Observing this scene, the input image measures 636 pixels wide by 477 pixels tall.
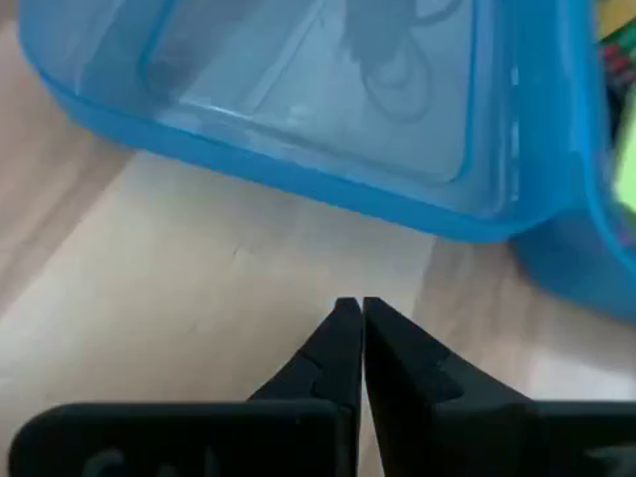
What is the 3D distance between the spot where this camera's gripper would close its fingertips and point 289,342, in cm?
2.1

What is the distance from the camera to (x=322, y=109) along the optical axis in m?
0.146

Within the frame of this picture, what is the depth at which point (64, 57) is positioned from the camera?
0.116 metres

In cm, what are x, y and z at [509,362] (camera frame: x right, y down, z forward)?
(6.4, 4.2, 14.3)

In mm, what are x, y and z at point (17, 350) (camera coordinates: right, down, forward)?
(-65, 24, 92)

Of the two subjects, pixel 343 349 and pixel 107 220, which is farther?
pixel 107 220

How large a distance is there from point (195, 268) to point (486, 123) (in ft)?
0.404

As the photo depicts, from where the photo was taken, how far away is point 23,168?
0.104 metres

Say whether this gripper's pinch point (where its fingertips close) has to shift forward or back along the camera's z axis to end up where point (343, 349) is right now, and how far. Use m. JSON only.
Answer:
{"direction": "back", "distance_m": 0.034}

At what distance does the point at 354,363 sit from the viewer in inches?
2.76

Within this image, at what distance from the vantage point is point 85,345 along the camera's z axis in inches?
3.82

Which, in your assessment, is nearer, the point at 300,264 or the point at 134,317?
the point at 134,317

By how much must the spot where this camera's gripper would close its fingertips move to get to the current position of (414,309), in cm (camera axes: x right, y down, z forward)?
(1.9, 0.2, 2.6)

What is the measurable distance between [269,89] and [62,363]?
0.323ft

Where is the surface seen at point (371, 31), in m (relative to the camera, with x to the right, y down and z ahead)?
(0.021, -0.080, 0.166)

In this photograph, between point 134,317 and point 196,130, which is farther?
point 196,130

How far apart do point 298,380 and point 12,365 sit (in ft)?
0.221

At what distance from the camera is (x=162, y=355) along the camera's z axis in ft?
0.337

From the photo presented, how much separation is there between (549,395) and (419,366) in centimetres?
10.4

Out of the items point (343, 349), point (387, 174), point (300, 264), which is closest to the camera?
point (343, 349)

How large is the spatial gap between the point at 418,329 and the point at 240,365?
0.048 metres

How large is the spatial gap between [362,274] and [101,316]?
0.072m

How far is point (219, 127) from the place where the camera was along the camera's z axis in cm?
13.0

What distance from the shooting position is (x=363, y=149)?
0.481 ft

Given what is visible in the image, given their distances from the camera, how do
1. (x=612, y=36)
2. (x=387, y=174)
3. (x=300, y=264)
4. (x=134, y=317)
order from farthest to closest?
(x=612, y=36) → (x=387, y=174) → (x=300, y=264) → (x=134, y=317)

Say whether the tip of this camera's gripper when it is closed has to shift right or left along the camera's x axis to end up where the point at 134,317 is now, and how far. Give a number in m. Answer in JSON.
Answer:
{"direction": "left", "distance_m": 0.055}

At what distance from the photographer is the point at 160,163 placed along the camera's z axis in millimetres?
119
